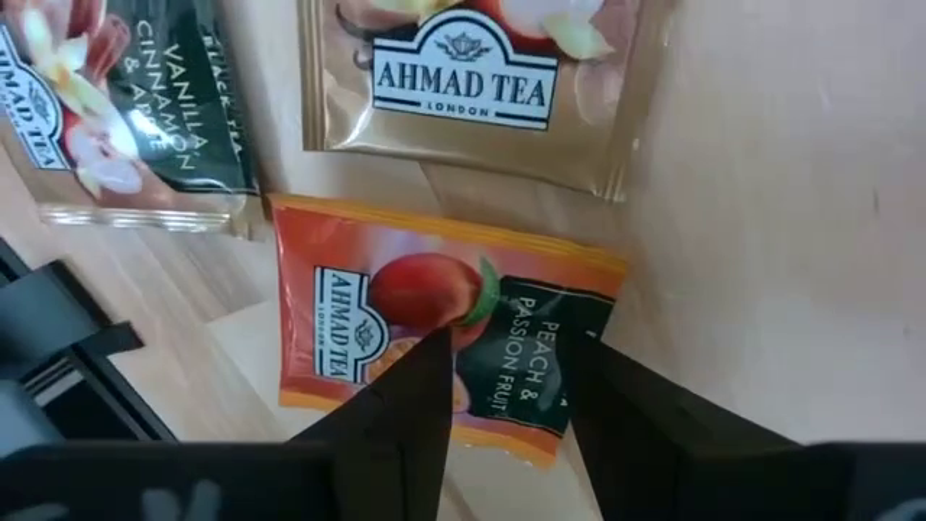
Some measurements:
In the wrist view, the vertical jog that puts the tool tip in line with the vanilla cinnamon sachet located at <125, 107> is 2.1 inches up.
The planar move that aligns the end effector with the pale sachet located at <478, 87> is 0.3 inches left and 2.2 inches up.
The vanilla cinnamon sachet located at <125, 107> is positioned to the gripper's left.
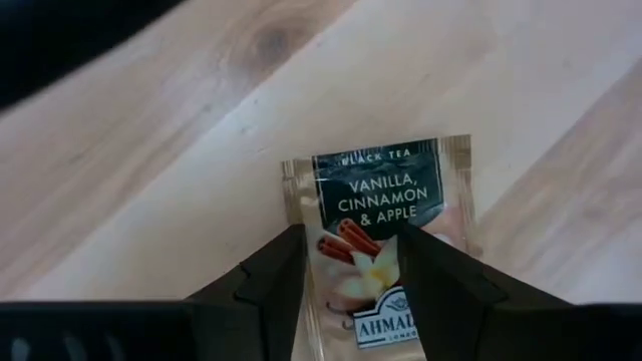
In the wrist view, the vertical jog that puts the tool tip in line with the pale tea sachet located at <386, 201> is 0.5 inches up.
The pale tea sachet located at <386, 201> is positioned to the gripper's right.
